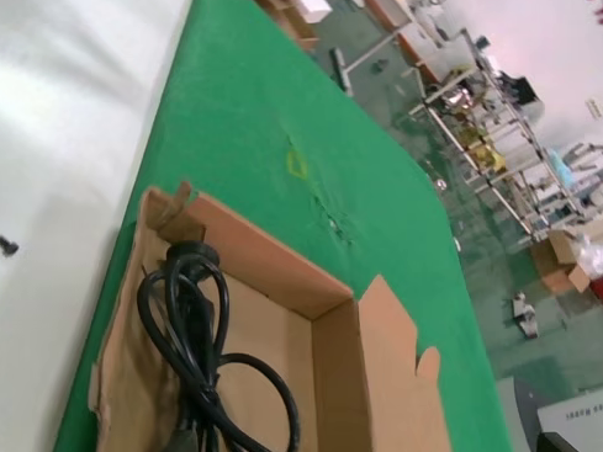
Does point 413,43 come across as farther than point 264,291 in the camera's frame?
Yes

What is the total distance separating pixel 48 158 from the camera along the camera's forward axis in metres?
0.340

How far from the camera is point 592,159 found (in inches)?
216.16

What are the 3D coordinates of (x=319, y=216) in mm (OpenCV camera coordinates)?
(22, -11, 564)

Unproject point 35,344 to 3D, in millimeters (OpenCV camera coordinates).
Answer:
(-146, 65, 270)

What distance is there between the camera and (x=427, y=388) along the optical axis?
21.67 inches

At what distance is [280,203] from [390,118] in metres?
3.502

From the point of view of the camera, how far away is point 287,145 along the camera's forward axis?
589mm

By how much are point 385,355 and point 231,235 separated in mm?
194

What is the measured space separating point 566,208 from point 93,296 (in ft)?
19.594

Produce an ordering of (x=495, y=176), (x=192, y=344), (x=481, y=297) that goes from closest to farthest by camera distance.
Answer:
(x=192, y=344) < (x=481, y=297) < (x=495, y=176)

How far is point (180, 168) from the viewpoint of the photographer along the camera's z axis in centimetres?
42.4

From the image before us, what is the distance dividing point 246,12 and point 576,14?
5.393 m

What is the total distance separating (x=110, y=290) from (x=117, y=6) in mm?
313

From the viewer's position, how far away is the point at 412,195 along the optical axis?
2.734ft

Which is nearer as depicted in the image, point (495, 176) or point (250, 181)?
point (250, 181)

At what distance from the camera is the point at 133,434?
27.4 cm

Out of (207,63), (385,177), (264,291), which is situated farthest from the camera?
(385,177)

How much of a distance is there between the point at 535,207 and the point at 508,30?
6.369ft

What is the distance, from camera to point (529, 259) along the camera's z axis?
4.975 metres

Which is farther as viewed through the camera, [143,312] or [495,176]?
[495,176]

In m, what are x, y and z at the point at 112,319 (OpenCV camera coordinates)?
(-0.098, 0.049, 0.256)

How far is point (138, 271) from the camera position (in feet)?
1.036
